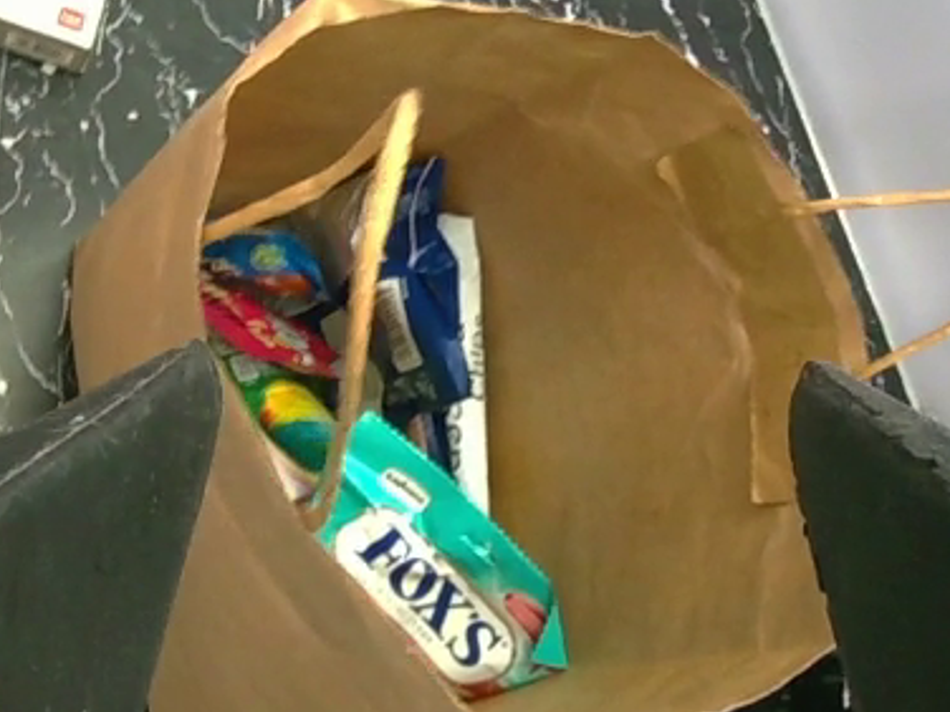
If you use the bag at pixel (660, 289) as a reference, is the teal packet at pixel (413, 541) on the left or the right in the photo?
left
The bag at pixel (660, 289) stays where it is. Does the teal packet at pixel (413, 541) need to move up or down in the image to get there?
up
